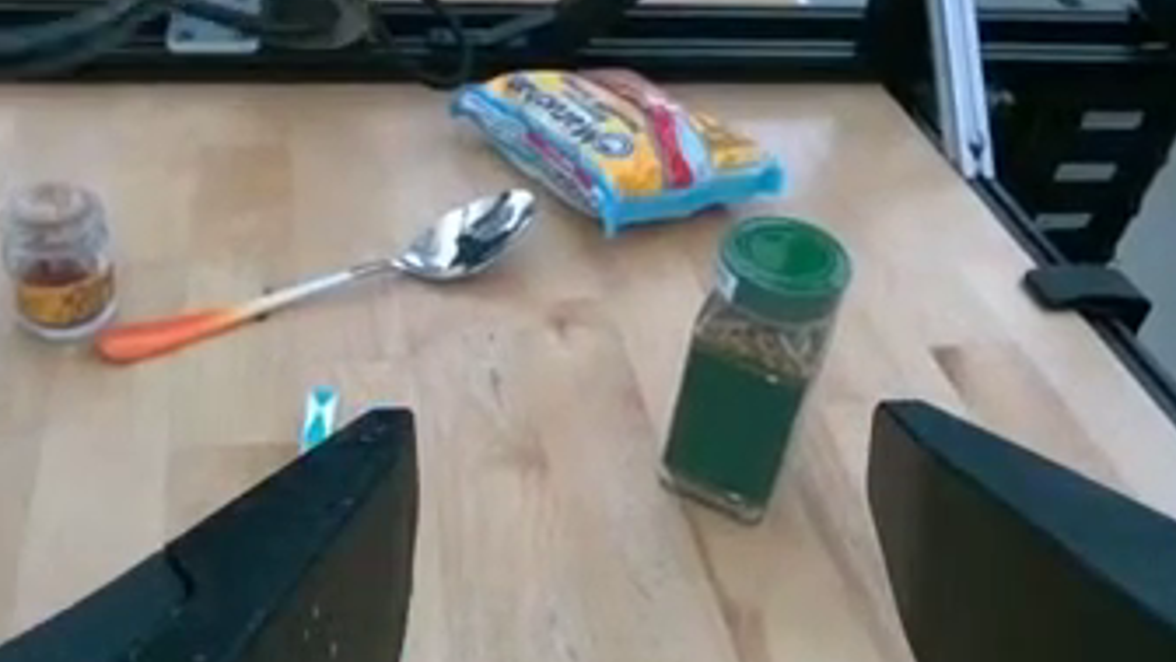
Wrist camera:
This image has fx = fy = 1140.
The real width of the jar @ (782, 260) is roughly 4.2 centimetres.
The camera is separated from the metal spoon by 51.7 centimetres.
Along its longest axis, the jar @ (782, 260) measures 11.1 centimetres.
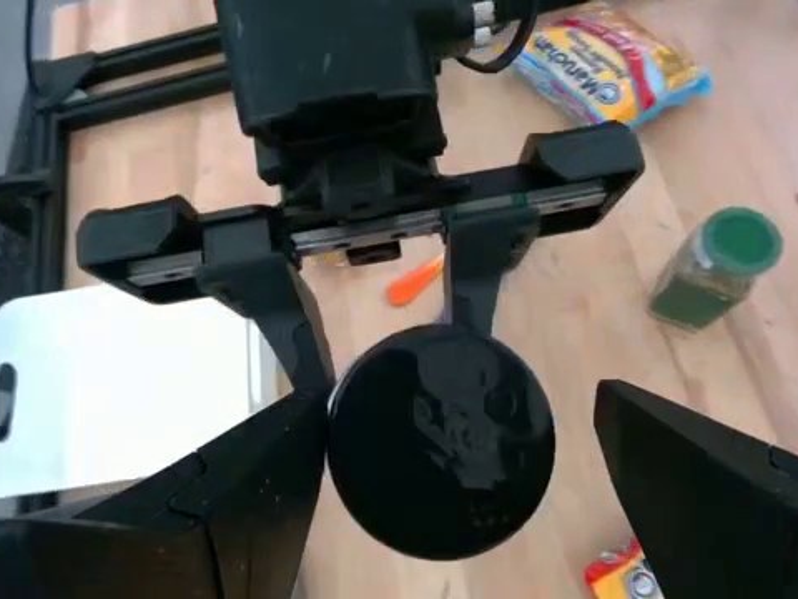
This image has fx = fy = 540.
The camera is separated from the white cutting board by 37.5 centimetres.
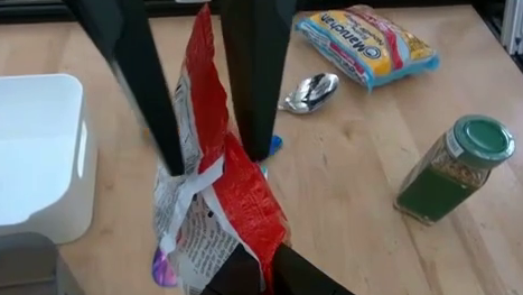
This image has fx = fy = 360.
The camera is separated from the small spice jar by 29.1 centimetres.
